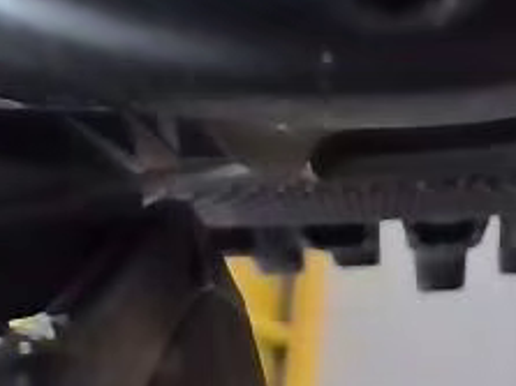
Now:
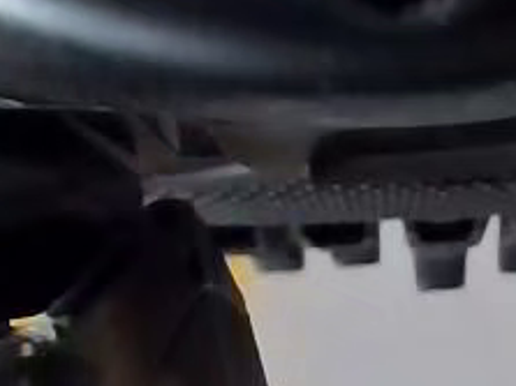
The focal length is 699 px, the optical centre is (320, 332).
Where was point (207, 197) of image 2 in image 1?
on the gripper
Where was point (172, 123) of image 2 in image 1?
on the gripper
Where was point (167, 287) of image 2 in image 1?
on the gripper
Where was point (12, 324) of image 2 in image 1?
on the gripper
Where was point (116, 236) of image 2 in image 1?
on the gripper
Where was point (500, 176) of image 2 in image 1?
on the gripper
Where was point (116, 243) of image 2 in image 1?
on the gripper
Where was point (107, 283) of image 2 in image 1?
on the gripper
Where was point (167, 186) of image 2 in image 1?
on the gripper
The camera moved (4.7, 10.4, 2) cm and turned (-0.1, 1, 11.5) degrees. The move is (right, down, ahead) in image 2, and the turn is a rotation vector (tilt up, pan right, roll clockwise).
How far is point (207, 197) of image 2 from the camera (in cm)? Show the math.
Match in image 1: it moves with the camera, so can't triangulate
Depth by eye ~ 8.1 cm
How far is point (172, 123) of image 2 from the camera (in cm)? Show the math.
Match in image 1: it moves with the camera, so can't triangulate
Depth by eye ~ 6.8 cm
